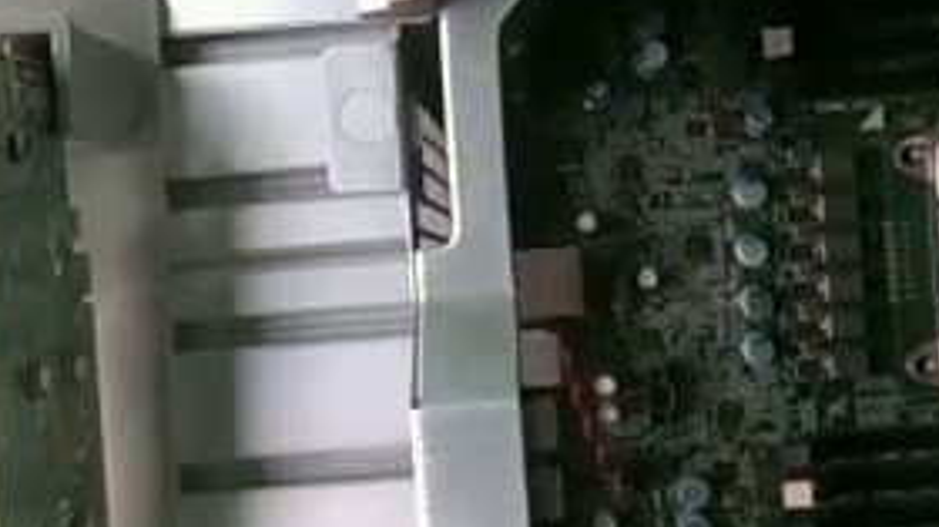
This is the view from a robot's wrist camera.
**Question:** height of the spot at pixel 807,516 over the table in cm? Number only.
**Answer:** 3.1

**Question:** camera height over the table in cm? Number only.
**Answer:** 36.9

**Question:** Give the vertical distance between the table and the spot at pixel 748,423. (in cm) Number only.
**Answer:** 1.6

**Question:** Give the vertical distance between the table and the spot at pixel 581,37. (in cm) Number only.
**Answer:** 1.7

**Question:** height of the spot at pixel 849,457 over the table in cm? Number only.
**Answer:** 1.9

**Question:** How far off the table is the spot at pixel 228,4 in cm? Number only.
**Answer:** 0.0

